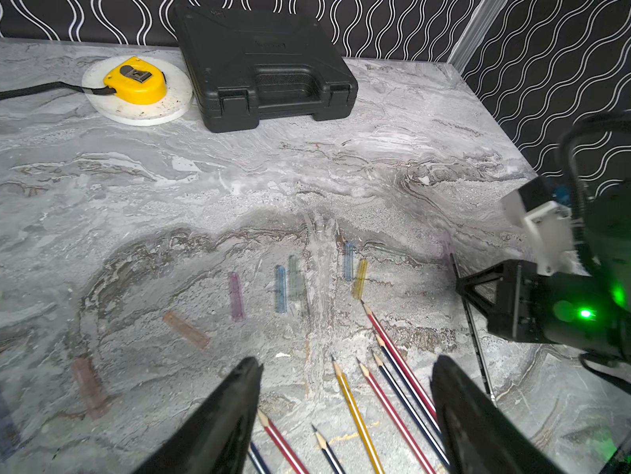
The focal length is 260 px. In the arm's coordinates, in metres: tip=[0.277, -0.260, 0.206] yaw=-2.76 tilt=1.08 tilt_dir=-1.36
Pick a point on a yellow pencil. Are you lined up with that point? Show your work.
Yellow pencil: pixel (340, 374)
Going straight down, the gripper lands at: (285, 398)
Error right in the image: about 0.050 m
Error up in the image: about 0.019 m
Image right, in the arm's axes = (cos(yaw), sin(yaw)) = (cos(-2.76), sin(-2.76)) = (-0.928, -0.372)
Image up, in the arm's axes = (-sin(yaw), cos(yaw)) = (0.372, -0.928)
Move = error right * image right + error up * image up = 0.050 * (-0.928, -0.372) + 0.019 * (0.372, -0.928) = (-0.039, -0.036) m
New position = tip + move = (0.277, -0.260) + (-0.039, -0.036) = (0.238, -0.296) m
Distance to move = sqrt((-0.039)^2 + (-0.036)^2) = 0.053 m
Lined up (within 0.02 m)? 0.053 >= 0.02, so no
